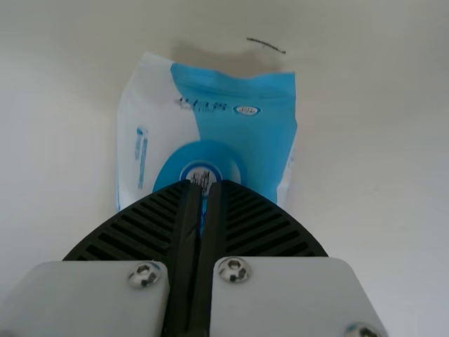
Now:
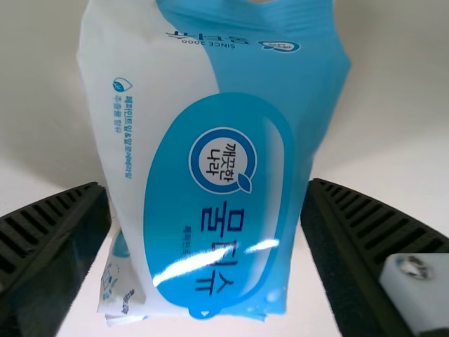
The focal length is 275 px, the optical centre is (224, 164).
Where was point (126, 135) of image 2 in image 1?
moved
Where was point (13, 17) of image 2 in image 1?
[349, 32]
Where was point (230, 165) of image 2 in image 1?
moved
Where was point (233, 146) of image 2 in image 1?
moved
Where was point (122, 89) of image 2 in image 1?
moved
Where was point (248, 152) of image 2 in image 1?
moved
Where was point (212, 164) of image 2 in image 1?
moved
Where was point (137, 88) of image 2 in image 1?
moved
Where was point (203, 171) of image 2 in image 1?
moved
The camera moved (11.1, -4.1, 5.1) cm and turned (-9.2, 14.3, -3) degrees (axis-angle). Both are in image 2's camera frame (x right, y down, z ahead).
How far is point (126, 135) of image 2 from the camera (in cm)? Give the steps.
Match in image 1: it moved, so can't triangulate
Estimated depth ≈ 8.5 cm
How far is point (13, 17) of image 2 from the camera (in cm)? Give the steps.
Match in image 1: (349, 32)
Lens distortion: small
With the camera's turn undone = (349, 32) rotated by (9.2, -14.3, 3) degrees = (288, -8)
Parallax in x = 288 − 13 = 275 px
Pixels from centre = 288 − 224 = 64 px
Depth = (focal length × move right − pixels from centre × move ahead) ÷ parallax = (275 × 11.1 − 64 × 5.1) ÷ 275 = (3052.5 − 326.4) ÷ 275 = 2726.1 ÷ 275 = 9.9 cm
